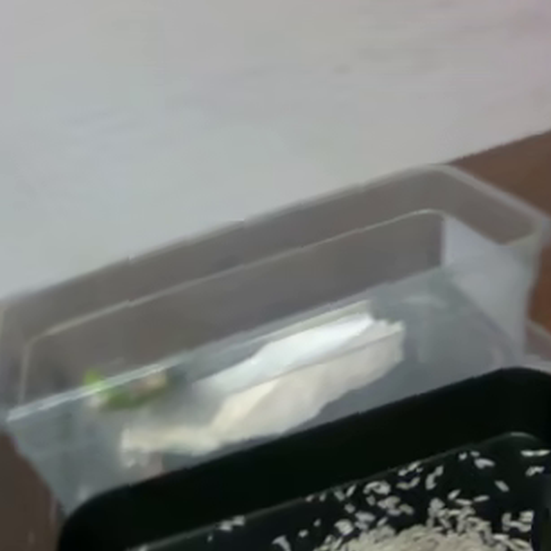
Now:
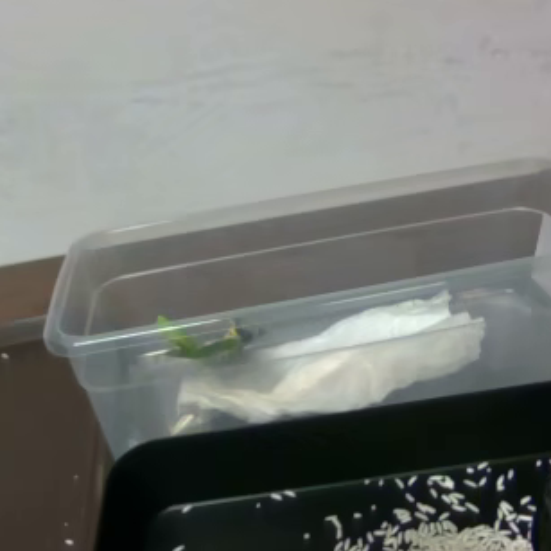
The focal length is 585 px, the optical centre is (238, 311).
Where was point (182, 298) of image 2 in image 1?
[115, 340]
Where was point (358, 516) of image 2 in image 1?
[303, 533]
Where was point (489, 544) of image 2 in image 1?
[424, 543]
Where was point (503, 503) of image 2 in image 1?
[434, 500]
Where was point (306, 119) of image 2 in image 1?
[218, 139]
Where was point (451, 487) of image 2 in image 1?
[386, 492]
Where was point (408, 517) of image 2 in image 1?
[349, 528]
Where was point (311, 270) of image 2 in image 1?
[237, 295]
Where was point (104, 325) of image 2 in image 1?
[40, 380]
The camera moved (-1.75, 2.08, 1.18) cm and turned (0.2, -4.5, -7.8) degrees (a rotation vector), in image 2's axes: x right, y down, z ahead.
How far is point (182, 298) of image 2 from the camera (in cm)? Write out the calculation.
In image 1: (115, 340)
Lens distortion: small
Corrected for the turn = (115, 340) rotated by (-0.2, 4.5, 7.8) degrees = (159, 328)
Shift in y = 328 - 298 = 30 px
Pixels from centre = 328 - 311 = 17 px
Depth = (focal length * move down - pixels from centre * move ahead) / shift = (585 * 2.08 - 17 * 1.18) / 30 = (1216.8 - 20.06) / 30 = 1196.74 / 30 = 39.9 cm
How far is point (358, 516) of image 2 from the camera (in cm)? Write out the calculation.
In image 1: (303, 533)
Lens distortion: small
Corrected for the turn = (303, 533) rotated by (-0.2, 4.5, 7.8) degrees = (319, 548)
Shift in x = 319 - 358 = -39 px
Pixels from centre = 319 - 238 = 81 px
Depth = (focal length * move right - pixels from centre * move ahead) / shift = (585 * (-1.75) - 81 * 1.18) / (-39) = (-1023.75 - 95.58) / (-39) = -1119.33 / (-39) = 28.7 cm
